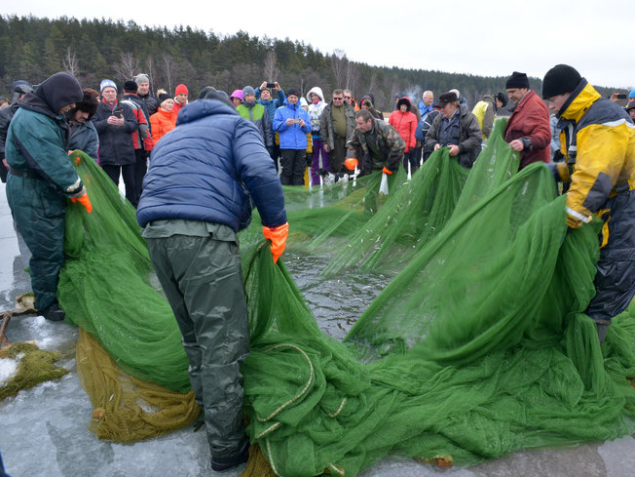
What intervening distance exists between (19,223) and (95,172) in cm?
84

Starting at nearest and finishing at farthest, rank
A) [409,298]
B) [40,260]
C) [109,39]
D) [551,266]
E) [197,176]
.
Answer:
[197,176] → [551,266] → [409,298] → [40,260] → [109,39]

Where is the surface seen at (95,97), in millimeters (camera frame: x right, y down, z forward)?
(-2112, -1347, 4182)

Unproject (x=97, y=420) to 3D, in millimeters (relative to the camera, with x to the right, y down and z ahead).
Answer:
(-1259, 1045, 2516)

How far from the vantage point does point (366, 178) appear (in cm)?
574

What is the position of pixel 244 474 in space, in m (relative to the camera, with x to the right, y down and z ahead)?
(-0.35, 1.15, 2.14)

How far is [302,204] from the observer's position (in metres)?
5.70

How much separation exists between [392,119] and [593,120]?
641 cm

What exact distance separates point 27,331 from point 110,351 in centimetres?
122

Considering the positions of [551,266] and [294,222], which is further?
[294,222]

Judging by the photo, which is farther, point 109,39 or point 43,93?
point 109,39

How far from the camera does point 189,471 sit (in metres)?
2.21

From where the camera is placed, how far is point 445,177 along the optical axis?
194 inches

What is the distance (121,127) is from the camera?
6200 millimetres

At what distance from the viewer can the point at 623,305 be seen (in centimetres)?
271

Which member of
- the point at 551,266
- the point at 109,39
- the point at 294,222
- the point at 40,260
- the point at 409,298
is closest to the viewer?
the point at 551,266

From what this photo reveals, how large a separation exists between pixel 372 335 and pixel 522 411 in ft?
3.45

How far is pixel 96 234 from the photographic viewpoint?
4.17 m

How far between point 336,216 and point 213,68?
69642 mm

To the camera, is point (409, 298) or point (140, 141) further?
point (140, 141)

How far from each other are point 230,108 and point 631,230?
245cm

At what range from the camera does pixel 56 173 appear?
142 inches

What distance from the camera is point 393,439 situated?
2.22m
